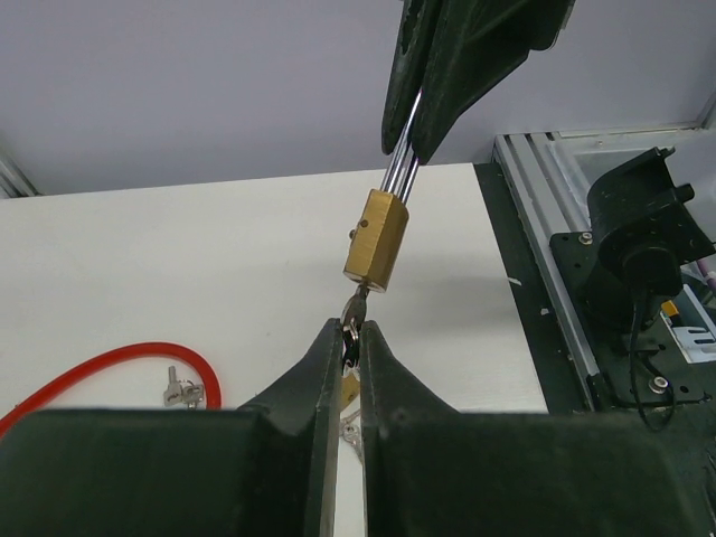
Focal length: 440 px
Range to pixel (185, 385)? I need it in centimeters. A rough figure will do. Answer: 40 cm
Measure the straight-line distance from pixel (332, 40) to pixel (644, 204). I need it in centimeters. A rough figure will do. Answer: 41 cm
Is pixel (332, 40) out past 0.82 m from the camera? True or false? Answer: false
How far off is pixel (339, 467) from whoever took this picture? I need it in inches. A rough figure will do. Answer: 14 in
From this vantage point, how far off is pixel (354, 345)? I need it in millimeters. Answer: 136 mm
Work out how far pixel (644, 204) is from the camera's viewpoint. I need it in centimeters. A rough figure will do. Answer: 31 cm
